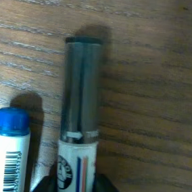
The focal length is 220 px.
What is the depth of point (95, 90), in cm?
8.3
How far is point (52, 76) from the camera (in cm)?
9.1
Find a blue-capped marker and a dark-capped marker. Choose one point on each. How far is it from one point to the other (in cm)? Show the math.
Blue-capped marker: at (9, 166), depth: about 8.3 cm
Dark-capped marker: at (79, 91), depth: about 8.0 cm
Difference in the image plane: about 3.9 cm
Depth difference = 8.3 - 8.0 = 0.3 cm
Total distance = sqrt(difference in the image plane^2 + depth difference^2) = sqrt(3.9^2 + 0.3^2) = 3.9 cm
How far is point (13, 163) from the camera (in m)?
0.083
